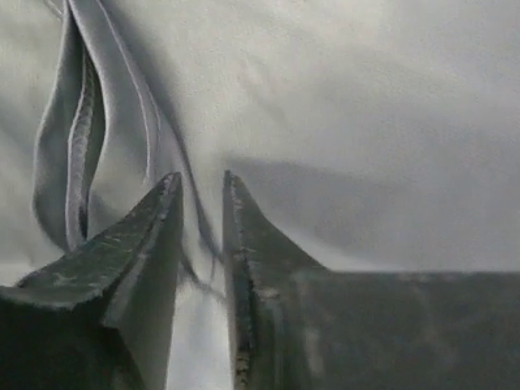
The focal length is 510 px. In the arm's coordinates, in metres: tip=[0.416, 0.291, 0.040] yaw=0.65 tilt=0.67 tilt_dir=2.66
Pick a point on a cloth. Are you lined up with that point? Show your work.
Cloth: pixel (362, 7)
Going straight down, the gripper lands at: (224, 162)
Offset right in the picture ≈ 0.041 m
Offset up in the picture ≈ 0.051 m
Picture right, in the arm's axes = (cos(yaw), sin(yaw)) = (cos(0.65), sin(0.65)) = (0.796, 0.605)
Picture up, in the arm's axes = (-sin(yaw), cos(yaw)) = (-0.605, 0.796)
Move = offset right * picture right + offset up * picture up = 0.041 * (0.796, 0.605) + 0.051 * (-0.605, 0.796) = (0.002, 0.065) m
New position = tip + move = (0.416, 0.291) + (0.002, 0.065) = (0.418, 0.356) m
Distance to move = sqrt(0.002^2 + 0.065^2) = 0.065 m
Lined up (within 0.02 m)? 0.065 >= 0.02, so no
